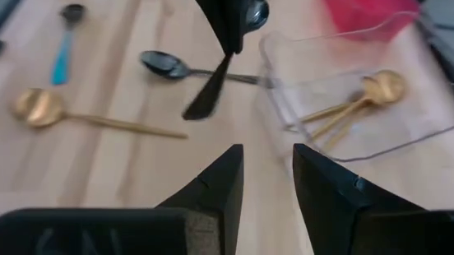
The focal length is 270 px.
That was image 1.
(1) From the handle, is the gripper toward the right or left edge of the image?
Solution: right
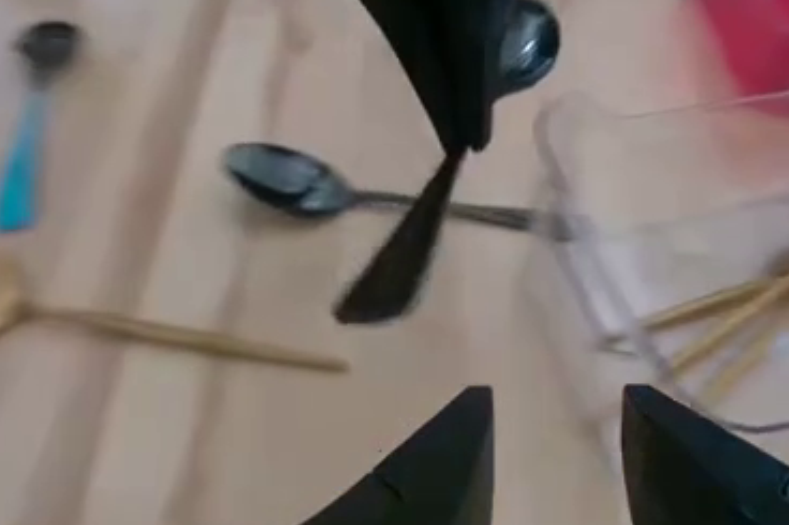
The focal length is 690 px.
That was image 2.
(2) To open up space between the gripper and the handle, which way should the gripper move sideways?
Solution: right
